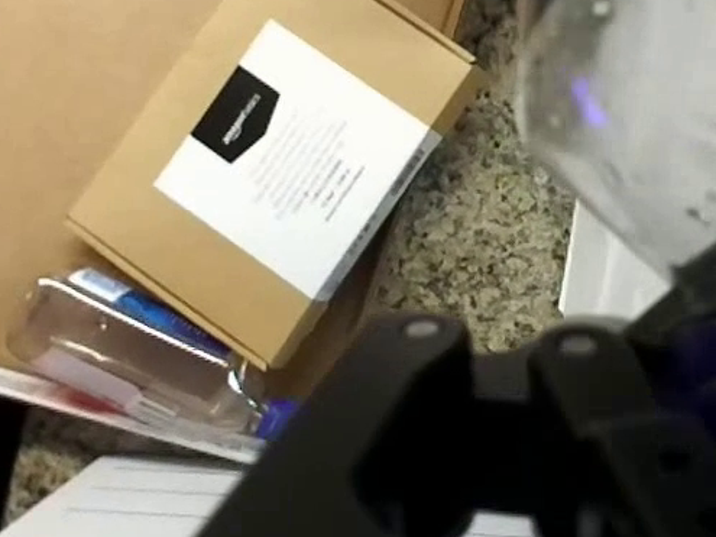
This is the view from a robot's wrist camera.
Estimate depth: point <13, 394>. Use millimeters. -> 715
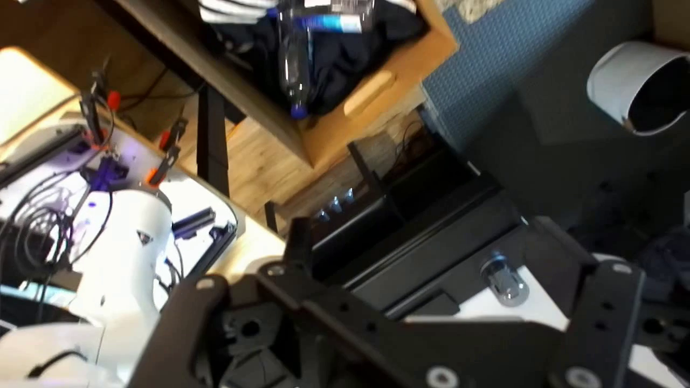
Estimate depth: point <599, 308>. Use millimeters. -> 91
